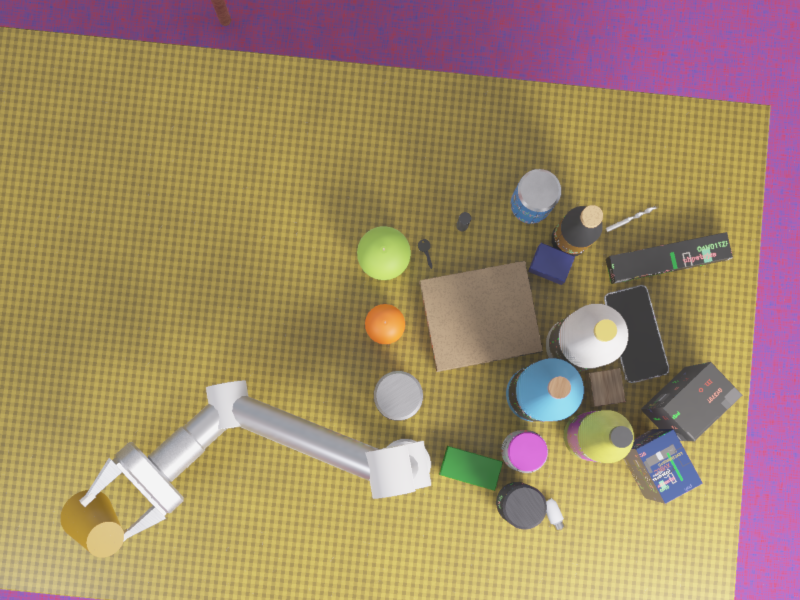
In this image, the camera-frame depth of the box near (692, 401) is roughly 1.91 meters.
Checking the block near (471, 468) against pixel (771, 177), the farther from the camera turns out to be pixel (771, 177).
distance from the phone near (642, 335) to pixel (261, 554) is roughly 0.69 meters
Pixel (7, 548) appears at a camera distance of 2.04 meters.
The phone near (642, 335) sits 2.08 meters from the camera.
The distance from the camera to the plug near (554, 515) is 2.04 meters.
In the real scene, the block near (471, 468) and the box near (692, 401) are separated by 0.36 meters, point to point.
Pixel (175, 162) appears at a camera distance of 2.11 meters.
